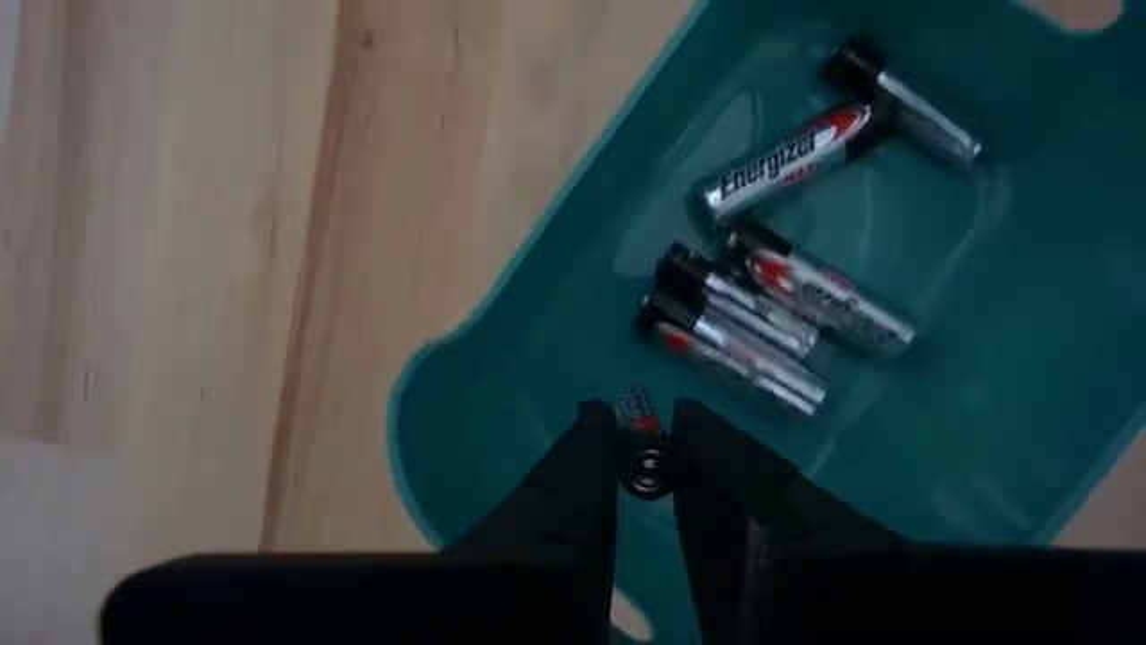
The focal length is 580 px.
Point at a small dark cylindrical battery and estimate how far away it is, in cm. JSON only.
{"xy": [856, 72], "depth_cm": 14.2}
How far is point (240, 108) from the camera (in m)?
0.161
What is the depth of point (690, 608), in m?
0.126
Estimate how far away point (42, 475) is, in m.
0.164
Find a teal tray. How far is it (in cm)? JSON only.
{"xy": [964, 438], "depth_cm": 12.2}
